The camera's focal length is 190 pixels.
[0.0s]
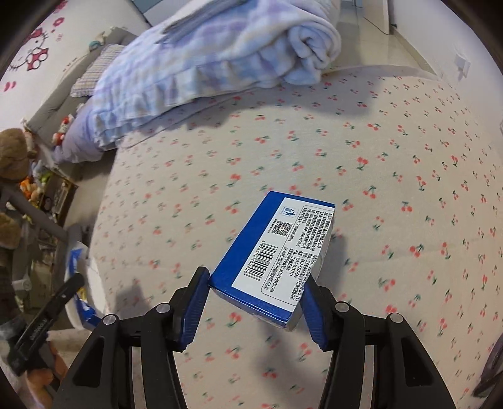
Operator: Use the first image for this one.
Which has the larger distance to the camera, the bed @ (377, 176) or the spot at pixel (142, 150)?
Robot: The spot at pixel (142, 150)
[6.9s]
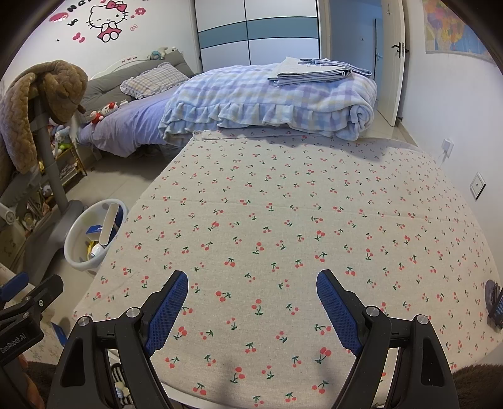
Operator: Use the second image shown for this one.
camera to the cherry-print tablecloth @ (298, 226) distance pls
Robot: 26.9 centimetres
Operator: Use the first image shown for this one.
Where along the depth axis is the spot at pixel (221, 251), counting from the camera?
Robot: 20.2 centimetres
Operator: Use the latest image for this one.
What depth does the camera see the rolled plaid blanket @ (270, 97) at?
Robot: 41.3 centimetres
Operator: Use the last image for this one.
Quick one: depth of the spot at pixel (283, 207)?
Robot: 29.8 centimetres
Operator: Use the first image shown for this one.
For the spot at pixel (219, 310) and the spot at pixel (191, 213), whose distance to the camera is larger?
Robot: The spot at pixel (191, 213)
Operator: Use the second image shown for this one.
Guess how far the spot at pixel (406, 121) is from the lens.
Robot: 124.6 centimetres
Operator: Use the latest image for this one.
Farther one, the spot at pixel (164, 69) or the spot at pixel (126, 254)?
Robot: The spot at pixel (164, 69)
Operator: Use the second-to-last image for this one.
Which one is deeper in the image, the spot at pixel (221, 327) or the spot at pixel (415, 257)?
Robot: The spot at pixel (221, 327)
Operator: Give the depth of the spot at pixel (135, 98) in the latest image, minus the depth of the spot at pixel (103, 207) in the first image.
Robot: 91.9 centimetres
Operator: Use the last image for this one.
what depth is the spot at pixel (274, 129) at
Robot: 47.4 centimetres
